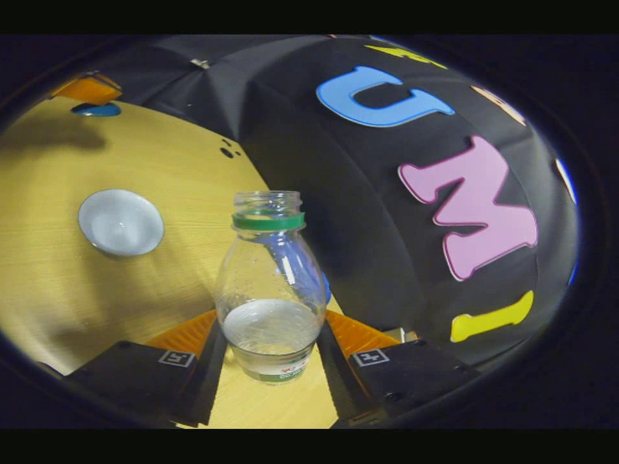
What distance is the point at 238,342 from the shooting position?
0.091 metres

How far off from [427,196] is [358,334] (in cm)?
41.4

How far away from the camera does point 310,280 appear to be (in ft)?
0.333

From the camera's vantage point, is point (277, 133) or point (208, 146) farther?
point (277, 133)

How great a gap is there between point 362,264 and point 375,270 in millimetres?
41

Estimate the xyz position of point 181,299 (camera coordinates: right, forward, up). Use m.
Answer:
(-0.131, 0.160, -0.080)

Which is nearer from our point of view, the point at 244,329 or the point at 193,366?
the point at 193,366

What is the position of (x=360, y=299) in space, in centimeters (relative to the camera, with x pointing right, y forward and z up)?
(14.8, 49.7, -20.6)

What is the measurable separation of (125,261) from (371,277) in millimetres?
501

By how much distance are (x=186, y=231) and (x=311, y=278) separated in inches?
7.90

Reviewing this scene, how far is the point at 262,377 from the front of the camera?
0.102m

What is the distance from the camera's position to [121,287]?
0.102 meters

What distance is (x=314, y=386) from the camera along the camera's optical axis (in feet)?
0.834

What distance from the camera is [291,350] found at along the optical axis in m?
0.095

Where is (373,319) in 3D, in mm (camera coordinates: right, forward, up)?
(198, 483, -276)

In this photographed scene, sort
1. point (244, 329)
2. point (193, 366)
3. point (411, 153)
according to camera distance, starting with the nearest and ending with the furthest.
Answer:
point (193, 366)
point (244, 329)
point (411, 153)

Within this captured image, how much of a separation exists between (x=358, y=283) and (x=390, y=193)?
271 mm

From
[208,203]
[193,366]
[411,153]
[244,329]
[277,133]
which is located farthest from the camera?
[277,133]

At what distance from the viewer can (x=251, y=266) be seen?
3.60 inches

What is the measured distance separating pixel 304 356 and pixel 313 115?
1.911 feet

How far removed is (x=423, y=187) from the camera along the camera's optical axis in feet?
1.256

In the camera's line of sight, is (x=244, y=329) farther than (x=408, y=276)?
No

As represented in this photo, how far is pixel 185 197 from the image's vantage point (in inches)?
9.65
